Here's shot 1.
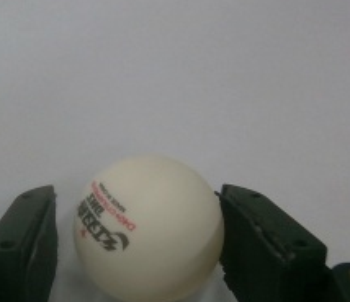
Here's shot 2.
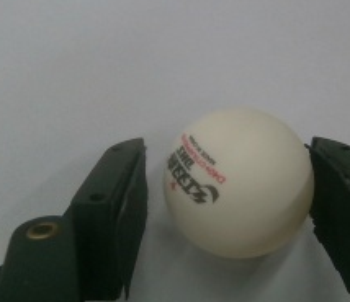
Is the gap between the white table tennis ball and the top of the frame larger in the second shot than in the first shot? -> no
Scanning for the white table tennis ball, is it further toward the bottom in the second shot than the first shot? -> no
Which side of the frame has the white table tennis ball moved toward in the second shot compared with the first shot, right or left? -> right
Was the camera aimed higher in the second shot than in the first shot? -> no
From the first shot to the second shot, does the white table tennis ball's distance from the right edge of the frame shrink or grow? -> shrink
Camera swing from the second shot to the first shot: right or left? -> right
